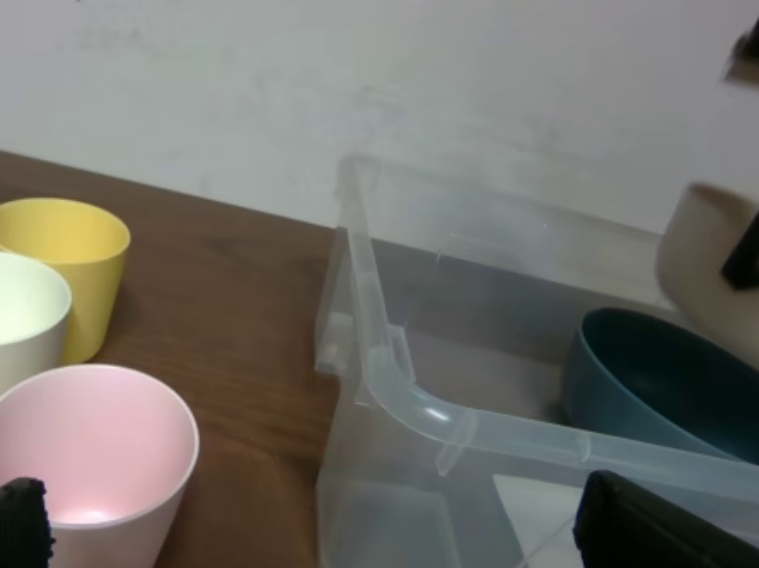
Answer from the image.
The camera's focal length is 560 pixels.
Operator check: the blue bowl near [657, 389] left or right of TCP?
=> right
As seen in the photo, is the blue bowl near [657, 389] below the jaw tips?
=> no
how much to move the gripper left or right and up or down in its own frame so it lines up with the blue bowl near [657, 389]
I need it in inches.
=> 10.8 inches right; 6.7 inches down
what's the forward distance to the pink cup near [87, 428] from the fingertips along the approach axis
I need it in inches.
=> approx. 4.7 inches
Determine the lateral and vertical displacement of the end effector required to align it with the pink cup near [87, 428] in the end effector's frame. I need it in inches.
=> 3.6 inches left; 3.1 inches down
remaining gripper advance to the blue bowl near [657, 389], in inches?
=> approx. 11.1 inches
